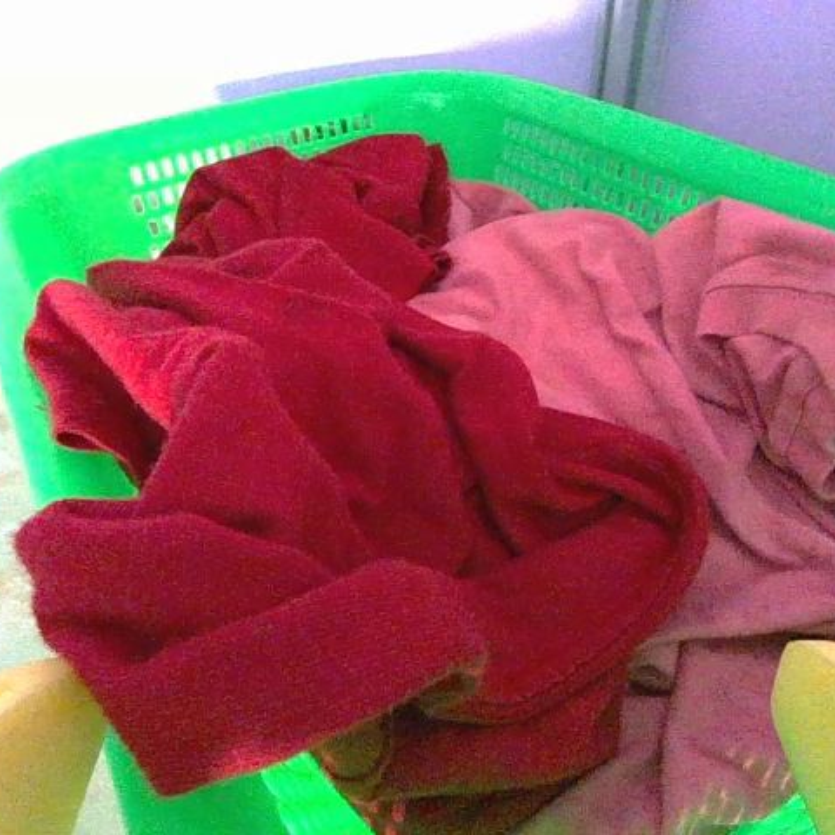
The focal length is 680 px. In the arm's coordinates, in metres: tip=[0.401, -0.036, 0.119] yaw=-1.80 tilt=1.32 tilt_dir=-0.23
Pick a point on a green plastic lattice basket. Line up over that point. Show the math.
Green plastic lattice basket: at (300, 105)
Going straight down, the gripper lands at: (442, 758)
Offset right in the image ≈ -0.052 m
Offset up in the image ≈ 0.262 m
Image right, in the arm's axes = (cos(yaw), sin(yaw)) = (cos(-1.80), sin(-1.80)) = (-0.227, -0.974)
Image up, in the arm's axes = (-sin(yaw), cos(yaw)) = (0.974, -0.227)
Move = offset right × image right + offset up × image up = -0.052 × (-0.227, -0.974) + 0.262 × (0.974, -0.227) = (0.267, -0.009) m
Goal = tip + move = (0.401, -0.036) + (0.267, -0.009) = (0.668, -0.045) m
Length of the move = √(0.267² + (-0.009)²) = 0.267 m
Lined up to begin with (within 0.02 m)? 0.267 ≥ 0.02, so no
